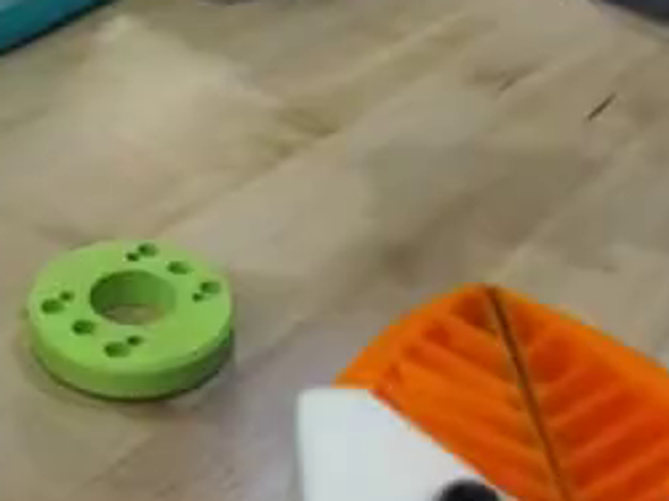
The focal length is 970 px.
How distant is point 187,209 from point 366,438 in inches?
15.45

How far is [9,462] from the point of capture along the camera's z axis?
35.3cm

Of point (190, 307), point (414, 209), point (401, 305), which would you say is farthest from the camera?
point (414, 209)

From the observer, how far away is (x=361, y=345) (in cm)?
43.9

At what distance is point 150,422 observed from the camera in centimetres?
38.1

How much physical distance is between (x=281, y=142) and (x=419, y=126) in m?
0.094

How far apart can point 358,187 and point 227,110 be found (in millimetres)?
107

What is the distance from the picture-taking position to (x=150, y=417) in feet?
1.253

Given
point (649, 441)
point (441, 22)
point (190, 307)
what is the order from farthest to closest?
1. point (441, 22)
2. point (190, 307)
3. point (649, 441)

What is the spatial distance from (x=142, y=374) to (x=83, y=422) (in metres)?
0.030

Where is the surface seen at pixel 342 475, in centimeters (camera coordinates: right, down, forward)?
(0.1, 2.7, 11.7)

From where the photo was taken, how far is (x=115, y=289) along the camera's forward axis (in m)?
0.425

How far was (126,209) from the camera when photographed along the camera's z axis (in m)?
0.497

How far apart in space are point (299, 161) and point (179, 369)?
0.677ft

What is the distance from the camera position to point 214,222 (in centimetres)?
50.0

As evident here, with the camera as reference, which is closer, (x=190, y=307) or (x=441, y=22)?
(x=190, y=307)

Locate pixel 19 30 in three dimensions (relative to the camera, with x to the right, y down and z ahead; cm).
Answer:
(-20.6, -14.3, 62.3)

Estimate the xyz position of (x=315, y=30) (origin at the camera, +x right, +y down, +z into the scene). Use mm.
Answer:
(-15, -160, 714)

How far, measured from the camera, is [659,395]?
13.7 centimetres

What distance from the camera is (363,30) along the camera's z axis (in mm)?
725

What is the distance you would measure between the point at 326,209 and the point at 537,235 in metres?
0.114

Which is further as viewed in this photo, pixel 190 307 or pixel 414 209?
pixel 414 209

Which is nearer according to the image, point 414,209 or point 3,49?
point 414,209
